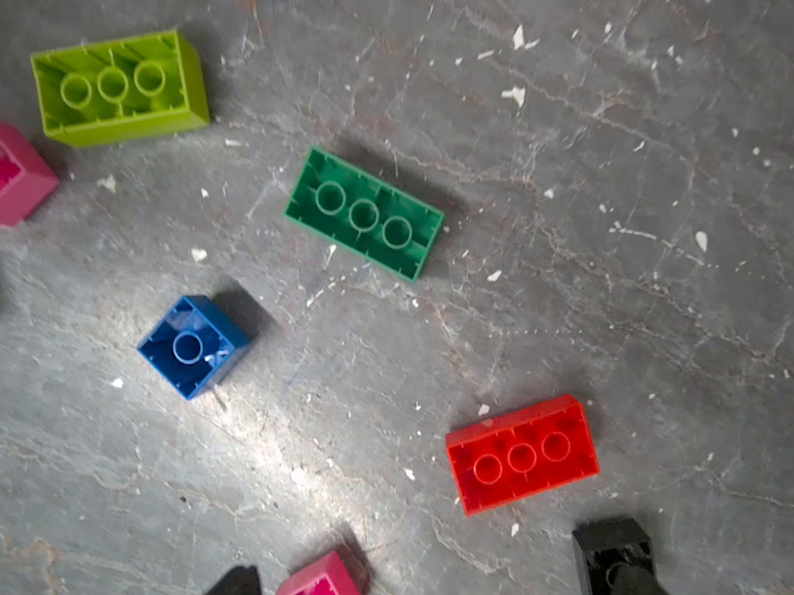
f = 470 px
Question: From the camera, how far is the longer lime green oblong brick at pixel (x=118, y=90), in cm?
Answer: 20.8 cm.

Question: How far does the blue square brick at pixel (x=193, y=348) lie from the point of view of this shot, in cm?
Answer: 21.5 cm.

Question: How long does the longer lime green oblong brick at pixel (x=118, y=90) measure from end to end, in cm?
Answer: 6.8 cm.

